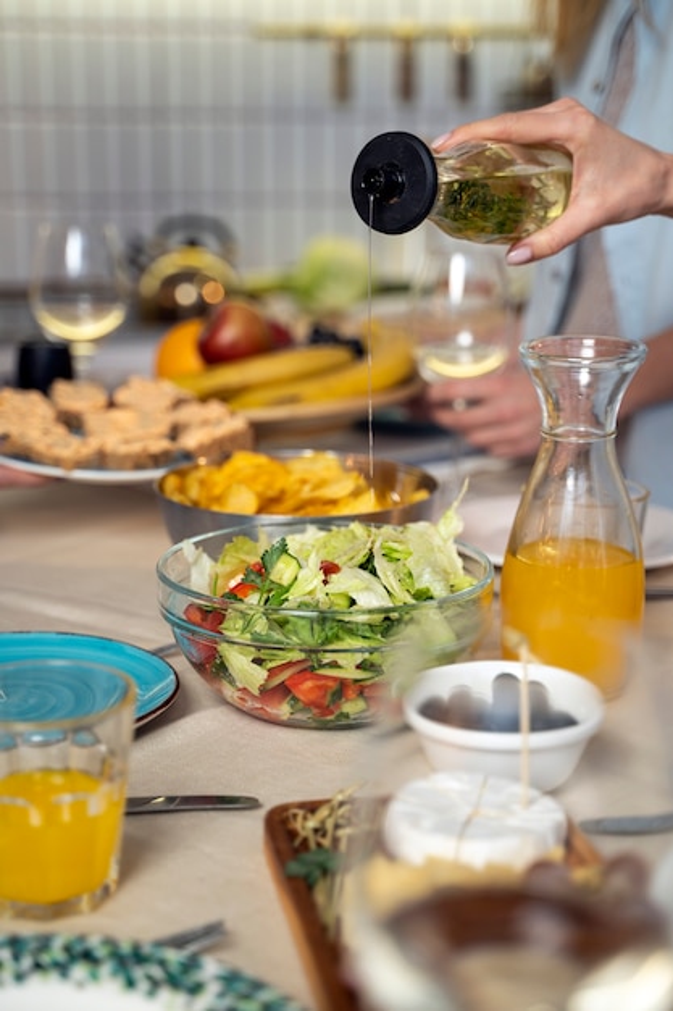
camera range to the glass carafe ... 1.25 m.
measured distance the oil bottle near x=460, y=188 to the spot at x=625, y=165 ... 0.13 m.
distance the glass salad bowl near x=321, y=611 to the wine glass near x=462, y=322 ... 0.77 m.
